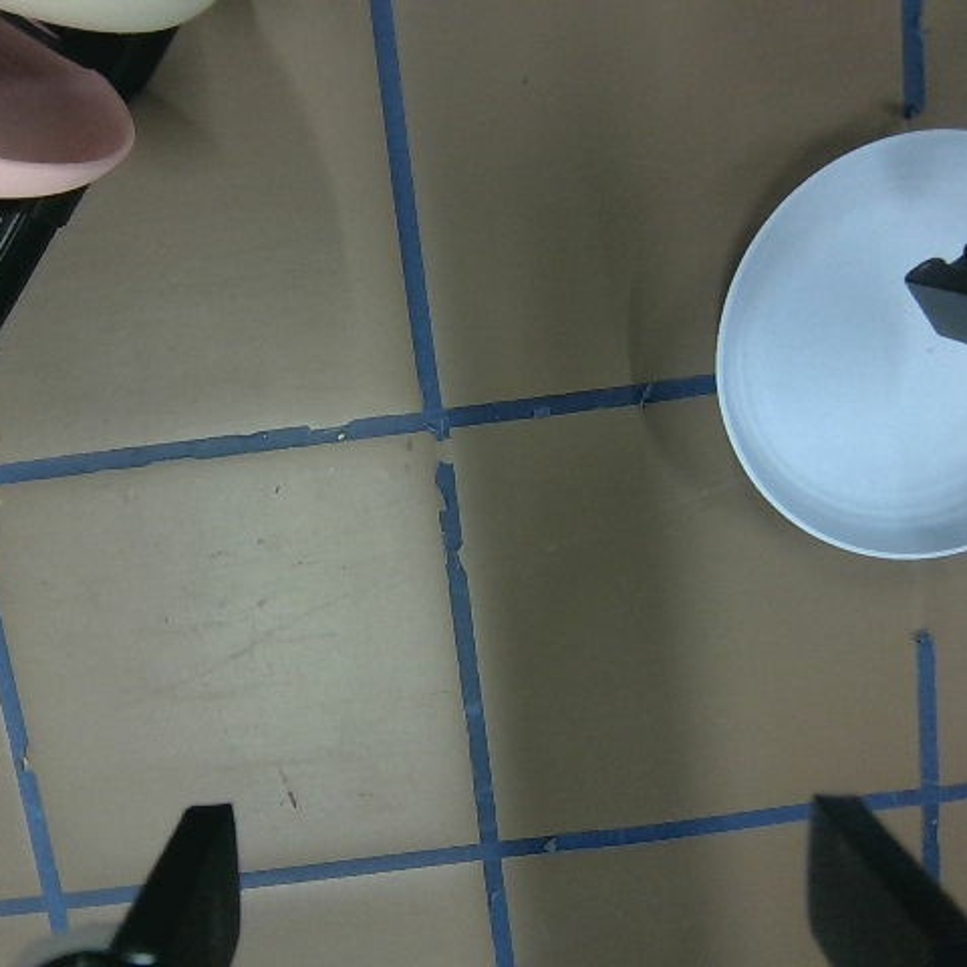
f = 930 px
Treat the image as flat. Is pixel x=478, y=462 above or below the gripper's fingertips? above
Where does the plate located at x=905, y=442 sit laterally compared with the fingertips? right by 8.5 inches
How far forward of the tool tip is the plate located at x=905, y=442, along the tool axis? around 12.4 inches
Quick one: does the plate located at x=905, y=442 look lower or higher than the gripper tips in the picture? higher
